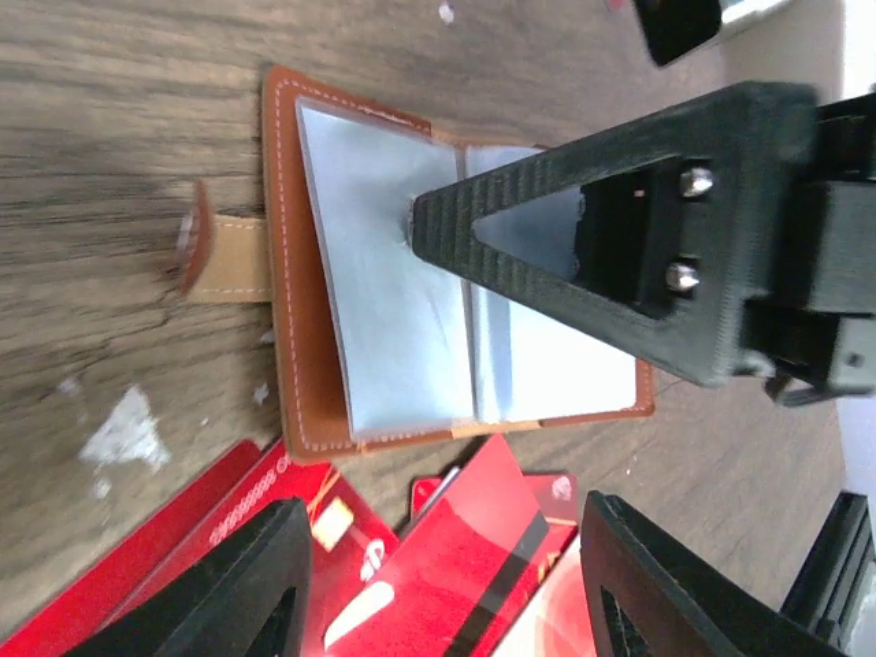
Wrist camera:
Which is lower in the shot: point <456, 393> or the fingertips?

the fingertips

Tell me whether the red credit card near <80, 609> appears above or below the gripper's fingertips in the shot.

below

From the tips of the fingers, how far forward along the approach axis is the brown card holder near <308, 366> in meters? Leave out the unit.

0.049

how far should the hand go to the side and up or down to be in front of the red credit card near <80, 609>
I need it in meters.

left by 0.073, down by 0.023

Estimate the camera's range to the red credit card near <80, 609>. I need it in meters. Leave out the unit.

0.105

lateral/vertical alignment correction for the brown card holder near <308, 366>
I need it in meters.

left by 0.035, up by 0.006

